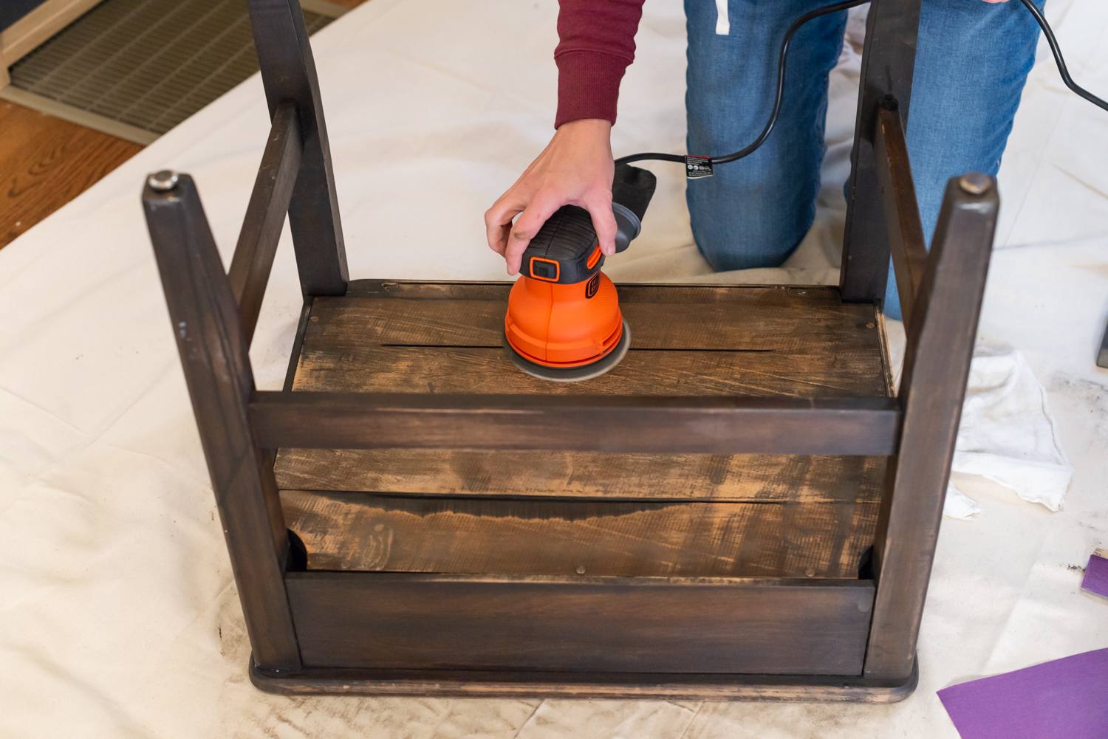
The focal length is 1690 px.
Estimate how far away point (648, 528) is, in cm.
154.9
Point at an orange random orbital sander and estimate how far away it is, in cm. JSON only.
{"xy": [573, 290], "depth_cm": 160.7}
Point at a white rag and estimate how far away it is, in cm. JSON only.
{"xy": [1001, 430], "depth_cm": 184.9}
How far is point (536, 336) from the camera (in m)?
1.64
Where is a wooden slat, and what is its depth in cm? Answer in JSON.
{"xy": [574, 424], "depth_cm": 137.6}
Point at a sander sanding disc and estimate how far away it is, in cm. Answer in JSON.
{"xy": [575, 370], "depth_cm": 165.0}
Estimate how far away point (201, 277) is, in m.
1.31
